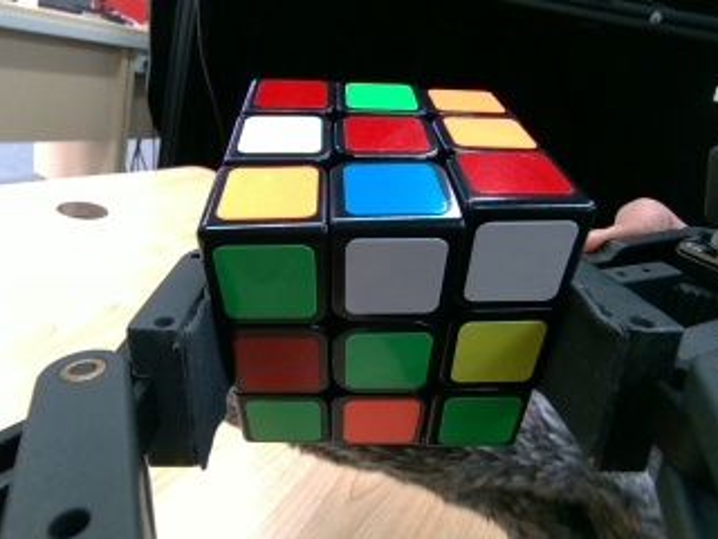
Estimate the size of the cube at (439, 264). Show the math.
True span: about 5.9 cm
Endpoints: (202, 258), (572, 268)
Span in pixels = sqrt((572 - 202)^2 + (268 - 258)^2) = 370 px
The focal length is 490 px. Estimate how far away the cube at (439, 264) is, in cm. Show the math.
Depth = focal length * true span / span in pixels = 490 * 5.9 / 370 = 7.8 cm
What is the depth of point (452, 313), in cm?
8.2
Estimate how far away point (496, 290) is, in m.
0.080
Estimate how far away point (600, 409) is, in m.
0.072
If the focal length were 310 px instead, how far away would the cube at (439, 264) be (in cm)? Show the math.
Depth = focal length * true span / span in pixels = 310 * 5.9 / 370 = 4.9 cm
